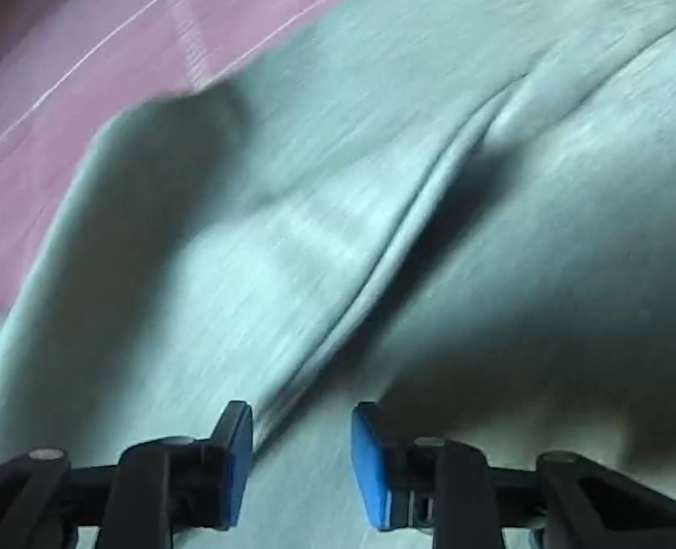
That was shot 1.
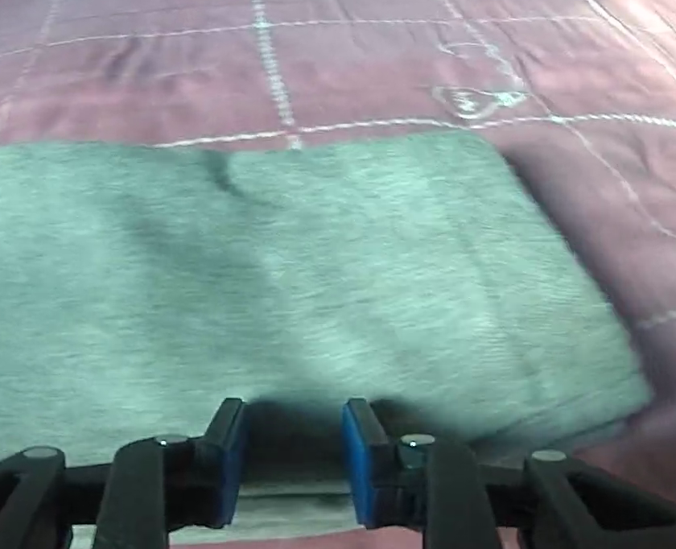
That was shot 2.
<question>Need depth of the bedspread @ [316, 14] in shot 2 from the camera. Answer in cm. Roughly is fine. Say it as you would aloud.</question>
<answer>Thirty-eight centimetres</answer>
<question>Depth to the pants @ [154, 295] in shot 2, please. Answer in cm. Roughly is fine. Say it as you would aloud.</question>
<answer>Seventeen centimetres</answer>
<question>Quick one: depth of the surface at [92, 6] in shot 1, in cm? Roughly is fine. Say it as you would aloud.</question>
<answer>Sixty-four centimetres</answer>
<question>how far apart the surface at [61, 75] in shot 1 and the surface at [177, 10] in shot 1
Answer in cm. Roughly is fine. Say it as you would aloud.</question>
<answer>Seventeen centimetres</answer>
